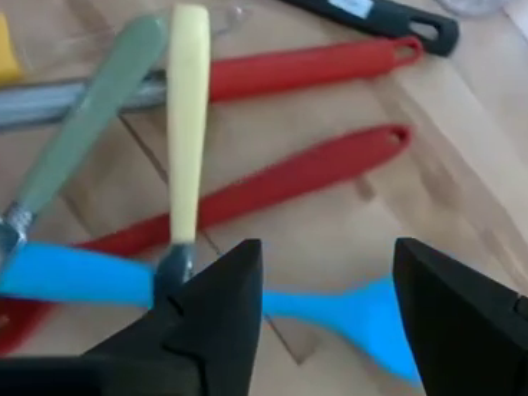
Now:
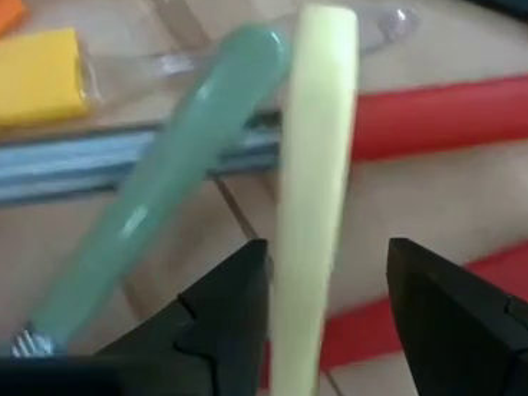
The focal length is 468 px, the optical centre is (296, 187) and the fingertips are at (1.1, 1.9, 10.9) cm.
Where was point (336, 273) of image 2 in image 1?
[204, 167]
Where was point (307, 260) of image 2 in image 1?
[187, 161]
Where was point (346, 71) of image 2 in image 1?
[204, 45]
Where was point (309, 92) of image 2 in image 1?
[182, 59]
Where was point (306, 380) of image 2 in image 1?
[190, 226]
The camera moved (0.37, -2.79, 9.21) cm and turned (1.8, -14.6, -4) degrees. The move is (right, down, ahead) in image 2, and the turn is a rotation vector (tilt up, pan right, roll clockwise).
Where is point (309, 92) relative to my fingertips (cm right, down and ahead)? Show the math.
Same point in image 1: (182, 59)
Lens distortion: small, but there's too little parallax to triangulate reliably
Depth ≈ 9.6 cm
Right of the camera = (x - centre x) · depth / focal length = (309 - 296) · 9.6 / 468 = 0.3 cm
Down from the camera = (y - centre y) · depth / focal length = (92 - 187) · 9.6 / 468 = -1.9 cm
From the fingertips = (right, down, depth) - fingertips = (0.3, -1.9, 9.6) - (1.1, 1.9, 10.9) = (-0.8, -3.8, -1.3) cm
Between the fingers? no
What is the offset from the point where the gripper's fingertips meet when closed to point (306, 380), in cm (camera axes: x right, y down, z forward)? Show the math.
Same point in image 1: (190, 226)
Lens distortion: small
Corrected for the turn = (190, 226) rotated by (-1.8, 14.6, 4) degrees = (308, 237)
Shift in y = 237 - 380 = -143 px
Pixels from centre = 237 - 187 = 50 px
Depth = (focal length · move down - pixels from centre · move ahead) / shift = (468 · (-2.79) - 50 · 9.21) / (-143) = (-1305.72 - 460.5) / (-143) = -1766.22 / (-143) = 12.4 cm
Right of the camera = (x - centre x) · depth / focal length = (306 - 296) · 12.4 / 468 = 0.3 cm
Down from the camera = (y - centre y) · depth / focal length = (380 - 187) · 12.4 / 468 = 5.1 cm
From the fingertips = (right, down, depth) - fingertips = (0.3, 5.1, 12.4) - (1.1, 1.9, 10.9) = (-0.8, 3.2, 1.5) cm
Between the fingers? no
